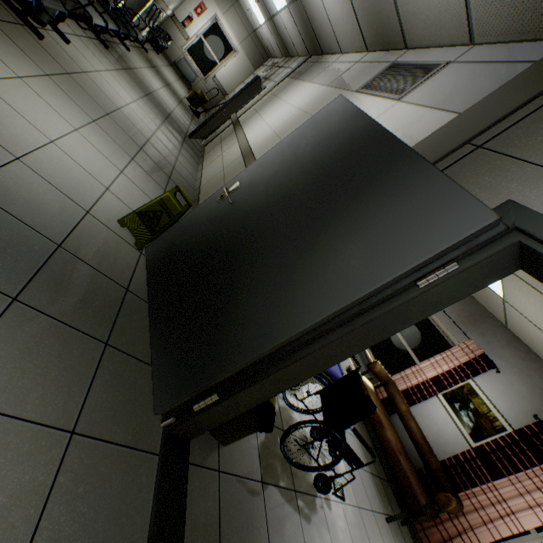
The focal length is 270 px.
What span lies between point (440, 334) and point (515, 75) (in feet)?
17.7

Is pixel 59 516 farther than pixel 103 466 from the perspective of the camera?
No

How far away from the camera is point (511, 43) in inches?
79.7

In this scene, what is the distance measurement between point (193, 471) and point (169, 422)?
13.2 inches

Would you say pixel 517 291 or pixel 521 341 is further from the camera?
pixel 521 341

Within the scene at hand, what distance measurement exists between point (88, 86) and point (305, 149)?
323 centimetres

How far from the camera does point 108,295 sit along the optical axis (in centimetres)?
184

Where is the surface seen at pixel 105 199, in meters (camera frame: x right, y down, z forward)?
(-1.47, -0.63, 2.40)

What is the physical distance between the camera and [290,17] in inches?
231

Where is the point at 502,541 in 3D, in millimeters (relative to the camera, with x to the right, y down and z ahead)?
(3242, 3789, 3807)

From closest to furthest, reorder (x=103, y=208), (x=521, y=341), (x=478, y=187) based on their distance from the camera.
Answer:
(x=478, y=187), (x=103, y=208), (x=521, y=341)

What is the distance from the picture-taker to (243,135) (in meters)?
4.97

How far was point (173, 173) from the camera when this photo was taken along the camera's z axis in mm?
4211

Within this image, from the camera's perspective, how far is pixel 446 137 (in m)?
1.75

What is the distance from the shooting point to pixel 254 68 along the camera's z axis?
434 inches

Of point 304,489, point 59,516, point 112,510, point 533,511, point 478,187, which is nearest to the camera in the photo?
point 59,516

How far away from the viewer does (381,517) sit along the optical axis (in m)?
3.67

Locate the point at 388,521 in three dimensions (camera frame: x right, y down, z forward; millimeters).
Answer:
(1602, 3431, 3729)

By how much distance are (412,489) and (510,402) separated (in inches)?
92.6

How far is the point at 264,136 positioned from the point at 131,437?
424 centimetres

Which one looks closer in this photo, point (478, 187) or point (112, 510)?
point (112, 510)

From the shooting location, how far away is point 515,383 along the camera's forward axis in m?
4.64

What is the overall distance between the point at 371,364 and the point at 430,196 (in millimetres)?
4452
